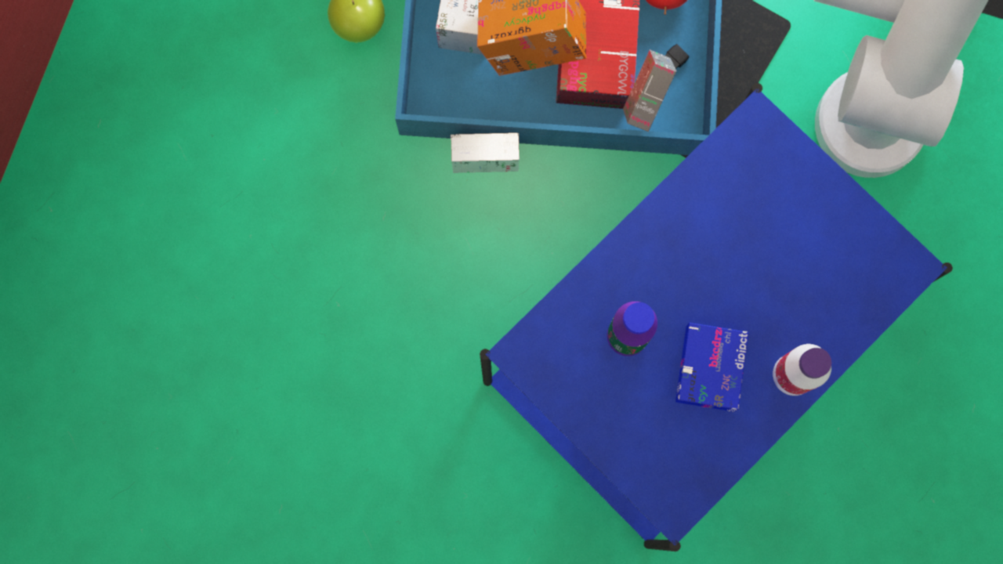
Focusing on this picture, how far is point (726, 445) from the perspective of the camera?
1538 millimetres

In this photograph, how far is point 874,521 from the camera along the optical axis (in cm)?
180.4

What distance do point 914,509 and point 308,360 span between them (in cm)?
78.1

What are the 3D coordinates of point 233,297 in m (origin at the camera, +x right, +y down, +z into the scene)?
(-0.343, 0.020, 1.853)

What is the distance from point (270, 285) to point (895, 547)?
2.788ft

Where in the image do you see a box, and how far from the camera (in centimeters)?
(485, 153), 182.2 centimeters

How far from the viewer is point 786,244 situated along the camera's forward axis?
157.5 centimetres

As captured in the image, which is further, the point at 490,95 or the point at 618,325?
the point at 490,95

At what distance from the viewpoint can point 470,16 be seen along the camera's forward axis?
6.007ft

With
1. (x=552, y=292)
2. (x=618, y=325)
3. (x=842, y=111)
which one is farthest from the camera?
(x=842, y=111)

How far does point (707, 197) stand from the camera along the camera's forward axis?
158.4cm

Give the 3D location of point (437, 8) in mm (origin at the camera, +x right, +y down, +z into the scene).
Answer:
(-84, -361, 1913)

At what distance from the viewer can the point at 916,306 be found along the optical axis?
72.86 inches

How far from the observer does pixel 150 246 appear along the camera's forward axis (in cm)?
186.4

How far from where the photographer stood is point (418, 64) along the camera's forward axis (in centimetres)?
190.0

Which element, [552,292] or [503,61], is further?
[503,61]

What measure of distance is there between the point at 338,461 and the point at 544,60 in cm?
56.4

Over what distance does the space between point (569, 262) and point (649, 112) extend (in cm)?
22.4
